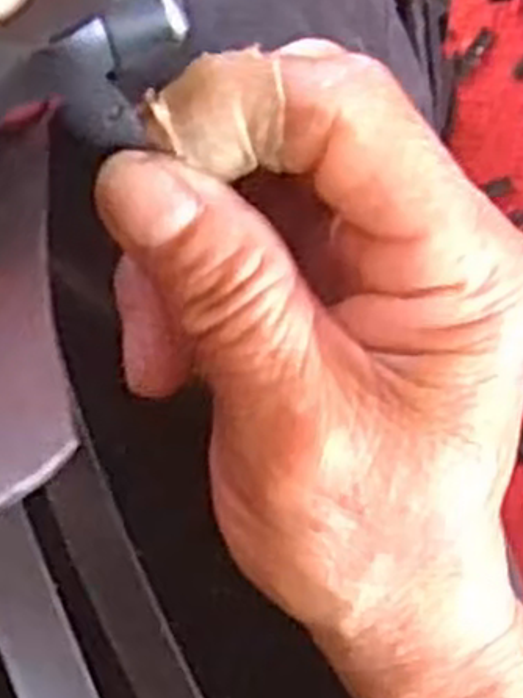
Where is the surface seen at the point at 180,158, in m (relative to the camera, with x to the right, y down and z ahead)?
(-0.012, -0.029, 0.187)

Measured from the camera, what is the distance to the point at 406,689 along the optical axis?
205mm

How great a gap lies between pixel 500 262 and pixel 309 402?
38 millimetres

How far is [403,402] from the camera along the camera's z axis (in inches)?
7.22

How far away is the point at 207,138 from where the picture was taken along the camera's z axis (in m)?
0.18

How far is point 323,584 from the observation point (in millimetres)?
191

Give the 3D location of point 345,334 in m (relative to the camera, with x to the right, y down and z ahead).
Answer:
(0.014, -0.002, 0.188)

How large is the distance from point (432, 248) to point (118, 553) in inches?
2.59

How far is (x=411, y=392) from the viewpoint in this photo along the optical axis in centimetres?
18.3

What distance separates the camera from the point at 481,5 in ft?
2.45

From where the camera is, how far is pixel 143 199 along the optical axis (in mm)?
185

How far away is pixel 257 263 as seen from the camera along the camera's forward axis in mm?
186

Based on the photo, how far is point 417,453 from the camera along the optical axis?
0.18m

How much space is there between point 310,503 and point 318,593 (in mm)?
19

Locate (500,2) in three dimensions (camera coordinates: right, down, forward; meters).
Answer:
(0.150, -0.216, 0.742)

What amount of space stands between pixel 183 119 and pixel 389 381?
0.05 metres
